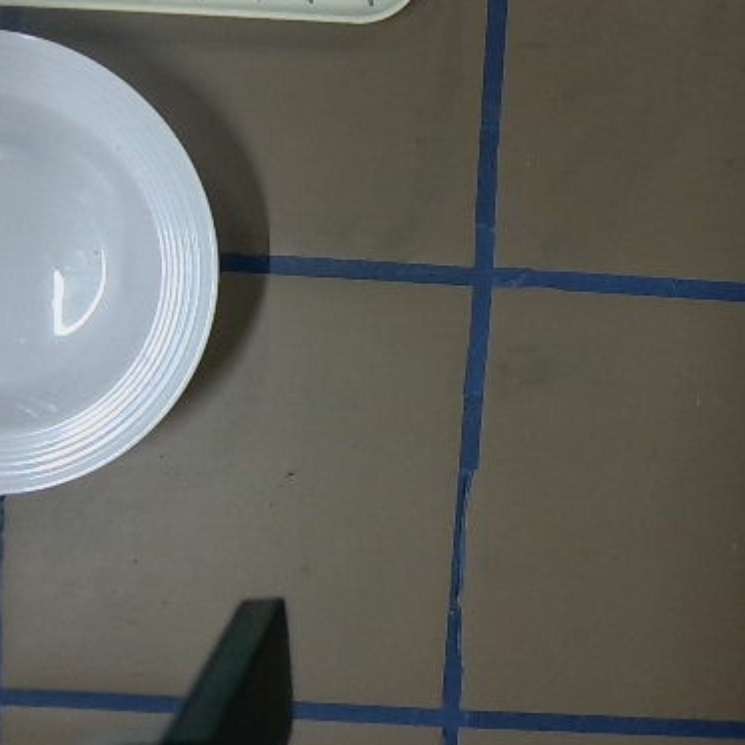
up or down in the picture so the gripper points at the empty white round plate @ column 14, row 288 Answer: up
Am I to the right of the empty white round plate, meaning I should slide left? Write 1 for yes and 0 for no. Answer: 1
After a 10 cm push forward along its pointing axis, is the end effector still shy of the empty white round plate? Write 1 for yes and 0 for no. Answer: 1
